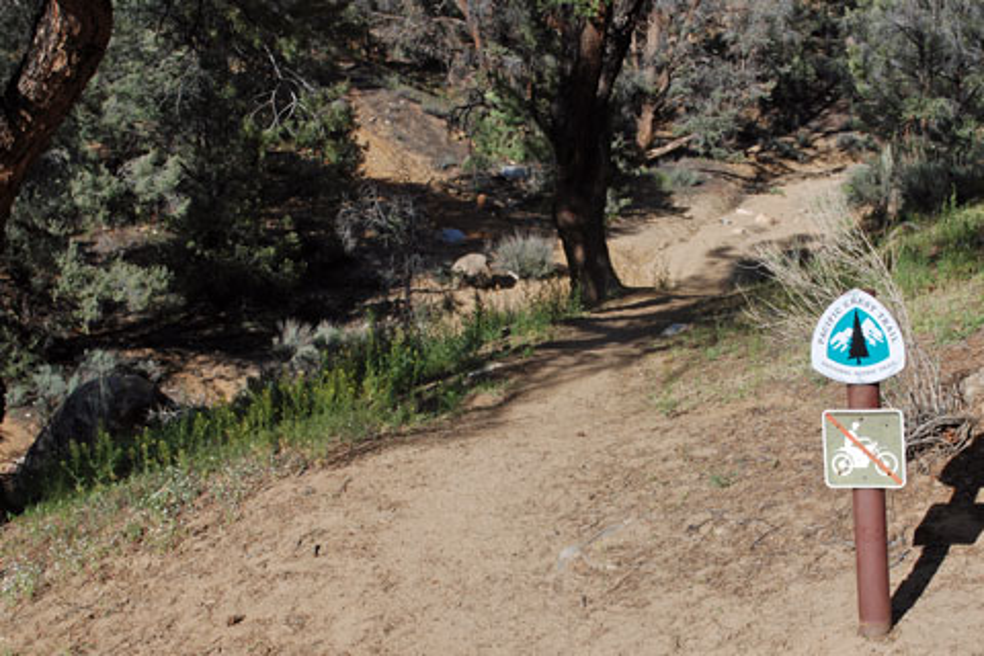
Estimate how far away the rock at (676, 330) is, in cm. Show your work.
Endpoints: (661, 334), (688, 325)
Real size ≈ 25.6 cm
Apparent size = √((688 - 661)² + (334 - 325)²) = 28 px
Focal length ≈ 1010 px
Distance from the camera = focal length × real size / apparent size = 1010 × 25.6 / 28 = 923.4 cm
